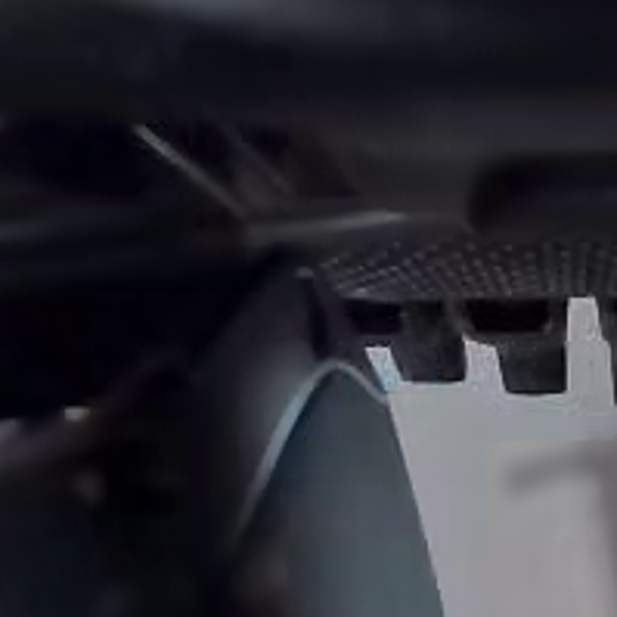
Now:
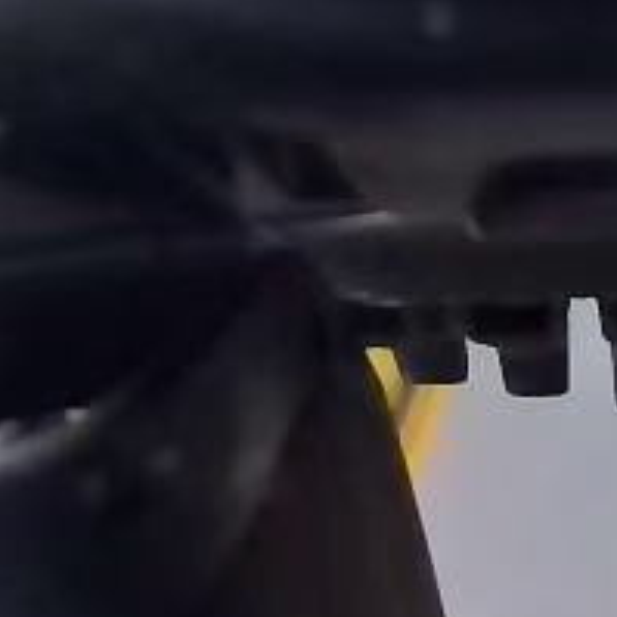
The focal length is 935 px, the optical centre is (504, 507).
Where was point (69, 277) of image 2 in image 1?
on the gripper
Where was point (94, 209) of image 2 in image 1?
on the gripper
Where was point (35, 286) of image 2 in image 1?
on the gripper
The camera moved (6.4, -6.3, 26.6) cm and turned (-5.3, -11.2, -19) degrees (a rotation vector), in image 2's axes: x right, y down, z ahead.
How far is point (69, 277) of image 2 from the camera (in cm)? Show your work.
In image 1: it moves with the camera, so can't triangulate
Depth: about 6.1 cm
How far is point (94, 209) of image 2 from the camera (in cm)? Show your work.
In image 1: it moves with the camera, so can't triangulate
Depth: about 6.1 cm
